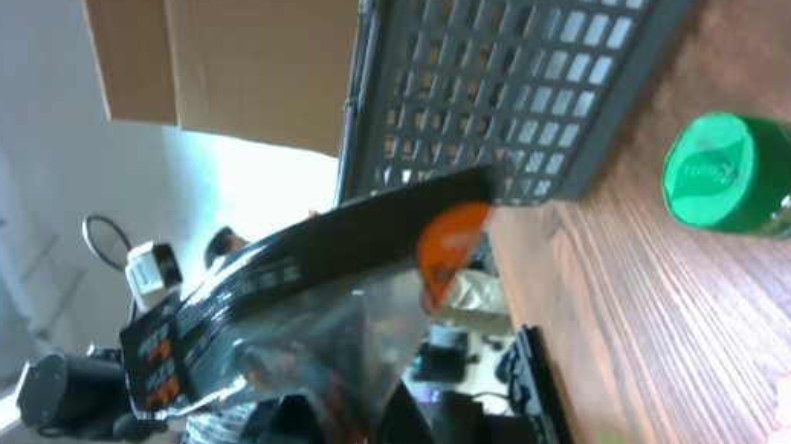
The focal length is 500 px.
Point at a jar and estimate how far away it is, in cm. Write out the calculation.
Position in the image: (756, 168)
Endpoints: (749, 234), (765, 119)
Apparent size = √((765 - 749)² + (234 - 119)²) = 116 px
True size ≈ 6.0 cm
Depth = focal length × true size / apparent size = 500 × 6.0 / 116 = 25.9 cm
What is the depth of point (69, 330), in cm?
343.6
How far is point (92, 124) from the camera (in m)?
2.516
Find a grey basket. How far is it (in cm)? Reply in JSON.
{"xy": [521, 20], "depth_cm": 42.6}
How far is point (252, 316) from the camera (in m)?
0.081
